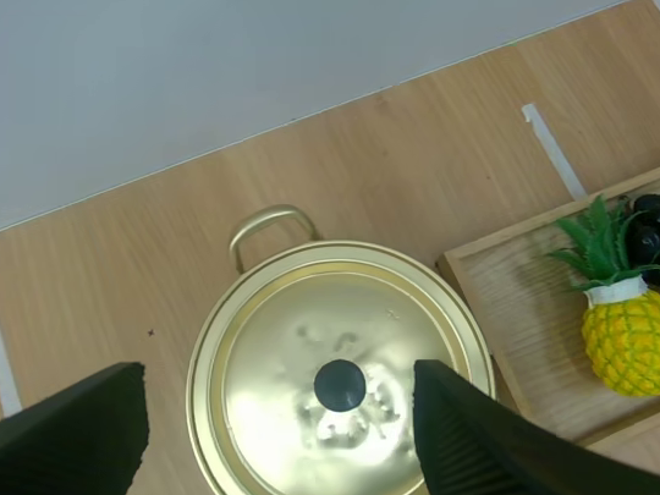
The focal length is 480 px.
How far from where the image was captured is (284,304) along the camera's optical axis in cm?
28.1

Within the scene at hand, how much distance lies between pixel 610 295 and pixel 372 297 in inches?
6.08

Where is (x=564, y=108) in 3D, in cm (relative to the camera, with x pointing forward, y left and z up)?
(39.7, -19.6, 11.7)

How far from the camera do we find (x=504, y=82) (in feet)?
1.322

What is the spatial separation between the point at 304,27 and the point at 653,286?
11.79 inches

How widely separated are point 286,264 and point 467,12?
23.0 cm

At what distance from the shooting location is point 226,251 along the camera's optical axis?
35.9cm

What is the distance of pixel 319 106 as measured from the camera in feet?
1.264

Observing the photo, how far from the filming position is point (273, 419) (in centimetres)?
26.2

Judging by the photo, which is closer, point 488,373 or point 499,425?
point 499,425

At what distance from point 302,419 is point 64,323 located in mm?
201

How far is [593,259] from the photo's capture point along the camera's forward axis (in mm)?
302

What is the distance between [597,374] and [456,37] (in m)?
0.269

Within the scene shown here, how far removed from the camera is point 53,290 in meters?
0.349

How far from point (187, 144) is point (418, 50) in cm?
19.0

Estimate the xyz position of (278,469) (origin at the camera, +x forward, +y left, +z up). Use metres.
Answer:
(0.256, 0.028, -0.122)

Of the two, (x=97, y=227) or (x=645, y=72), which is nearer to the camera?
(x=97, y=227)

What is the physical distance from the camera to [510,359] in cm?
33.3

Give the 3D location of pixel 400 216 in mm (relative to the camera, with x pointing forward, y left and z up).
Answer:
(370, -54, 24)

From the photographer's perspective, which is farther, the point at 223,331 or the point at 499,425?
the point at 223,331

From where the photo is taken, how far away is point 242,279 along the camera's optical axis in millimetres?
277

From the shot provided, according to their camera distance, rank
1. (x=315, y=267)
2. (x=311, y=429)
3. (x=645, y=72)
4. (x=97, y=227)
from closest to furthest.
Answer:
(x=311, y=429) < (x=315, y=267) < (x=97, y=227) < (x=645, y=72)

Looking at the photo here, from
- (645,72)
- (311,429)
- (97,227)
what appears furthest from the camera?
(645,72)
